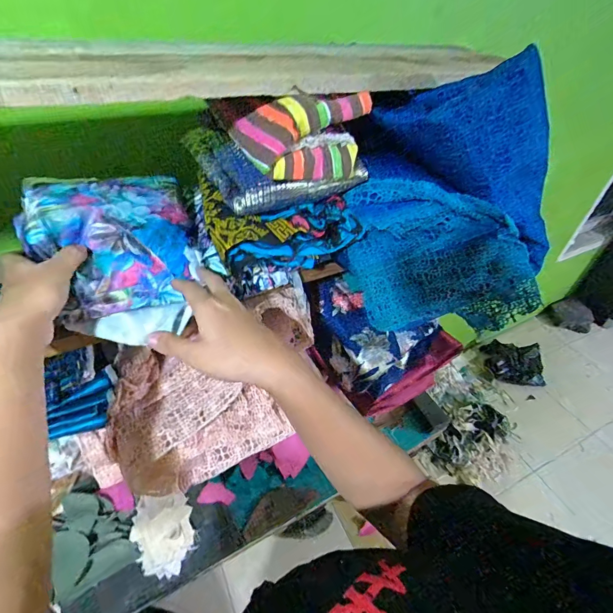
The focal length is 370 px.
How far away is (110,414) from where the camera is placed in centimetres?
45.3

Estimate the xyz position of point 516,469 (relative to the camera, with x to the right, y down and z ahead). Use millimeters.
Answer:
(808, 626, 1409)

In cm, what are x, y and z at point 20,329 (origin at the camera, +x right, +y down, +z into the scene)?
(-22.2, 1.8, 28.3)

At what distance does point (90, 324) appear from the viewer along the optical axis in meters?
0.369

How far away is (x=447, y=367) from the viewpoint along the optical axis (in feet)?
5.536

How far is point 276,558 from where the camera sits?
118.6 centimetres

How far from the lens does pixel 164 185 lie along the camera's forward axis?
44.9cm

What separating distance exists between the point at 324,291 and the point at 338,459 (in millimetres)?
325

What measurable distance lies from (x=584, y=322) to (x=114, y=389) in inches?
86.55

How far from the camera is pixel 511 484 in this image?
54.60 inches

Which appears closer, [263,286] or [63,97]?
[63,97]

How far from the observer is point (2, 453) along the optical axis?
0.252 m

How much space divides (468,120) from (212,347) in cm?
34.6

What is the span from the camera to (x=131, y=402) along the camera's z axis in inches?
18.09

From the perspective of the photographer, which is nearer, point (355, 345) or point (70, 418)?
point (70, 418)

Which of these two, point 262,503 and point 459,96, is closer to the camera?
point 459,96

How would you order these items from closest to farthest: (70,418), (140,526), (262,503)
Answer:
1. (70,418)
2. (140,526)
3. (262,503)

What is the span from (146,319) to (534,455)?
1584mm

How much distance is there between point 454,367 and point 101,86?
1.759m

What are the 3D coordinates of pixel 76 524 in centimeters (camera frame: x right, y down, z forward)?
(-38.7, 36.8, 61.8)

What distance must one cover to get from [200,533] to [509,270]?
0.667m

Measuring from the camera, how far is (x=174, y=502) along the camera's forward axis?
2.256ft

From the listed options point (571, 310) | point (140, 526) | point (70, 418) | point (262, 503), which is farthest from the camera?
point (571, 310)
